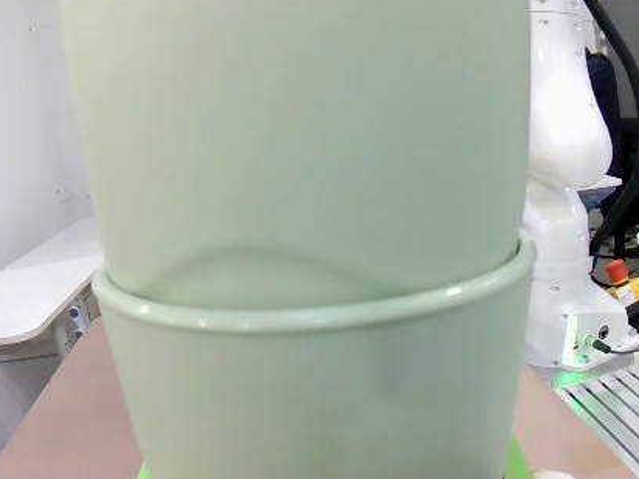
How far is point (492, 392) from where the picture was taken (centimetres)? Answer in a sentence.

From where the picture was taken, point (492, 392) is about 8.8 cm away.

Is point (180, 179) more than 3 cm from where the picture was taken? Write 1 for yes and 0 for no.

1

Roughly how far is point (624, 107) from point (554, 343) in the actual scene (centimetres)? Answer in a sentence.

Point (554, 343) lies at a distance from point (624, 107) of about 353.8 cm.

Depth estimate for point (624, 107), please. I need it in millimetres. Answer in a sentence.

Looking through the camera, point (624, 107) is about 3612 mm away.

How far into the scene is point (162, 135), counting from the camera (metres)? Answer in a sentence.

From the lens, point (162, 135) is about 0.070 m away.

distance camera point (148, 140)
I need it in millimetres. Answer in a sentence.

From the viewpoint of this photo, point (148, 140) is 71 mm away.

